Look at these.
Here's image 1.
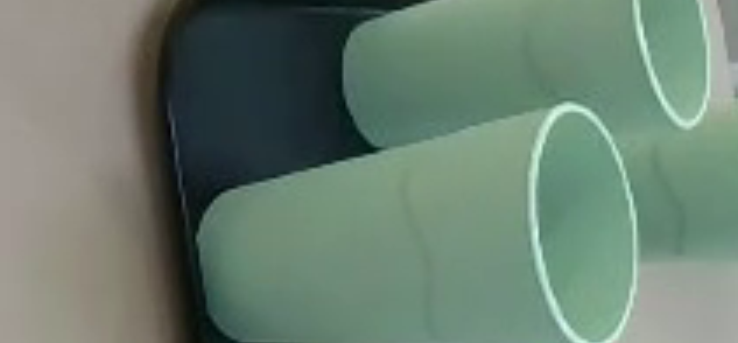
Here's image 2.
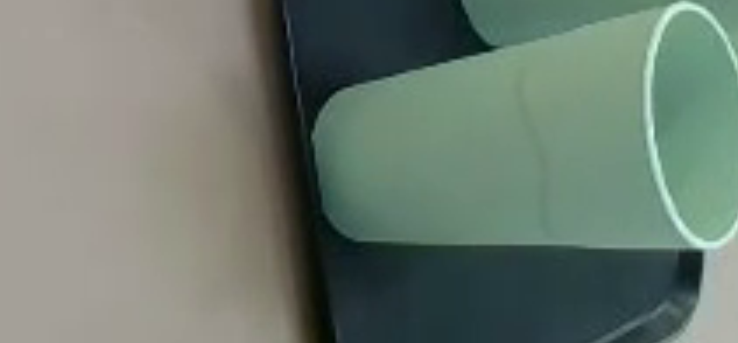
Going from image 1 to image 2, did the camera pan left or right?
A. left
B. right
A.
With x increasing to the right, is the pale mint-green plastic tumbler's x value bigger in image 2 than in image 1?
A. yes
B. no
A.
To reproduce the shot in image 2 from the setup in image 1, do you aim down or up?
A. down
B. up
A.
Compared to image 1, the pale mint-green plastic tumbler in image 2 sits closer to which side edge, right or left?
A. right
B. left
A.
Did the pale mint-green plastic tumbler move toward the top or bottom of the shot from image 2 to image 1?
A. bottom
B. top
A.
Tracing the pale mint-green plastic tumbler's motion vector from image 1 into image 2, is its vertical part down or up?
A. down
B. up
B.
